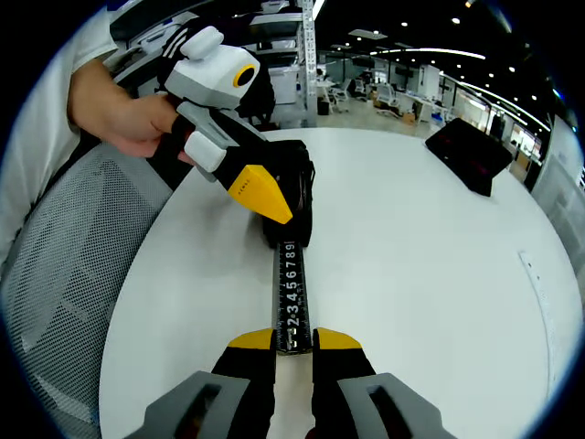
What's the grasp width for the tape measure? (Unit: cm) about 2.0 cm
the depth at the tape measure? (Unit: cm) about 11.0 cm
